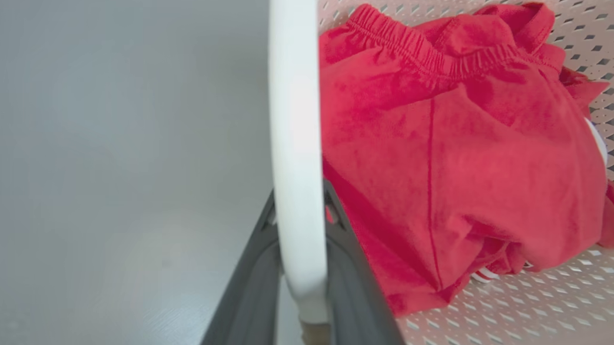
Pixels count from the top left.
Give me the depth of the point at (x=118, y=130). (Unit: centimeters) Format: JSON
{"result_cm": 21.5}
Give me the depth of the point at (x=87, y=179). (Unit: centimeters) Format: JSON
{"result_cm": 21.5}
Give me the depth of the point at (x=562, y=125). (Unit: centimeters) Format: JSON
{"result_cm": 14.8}
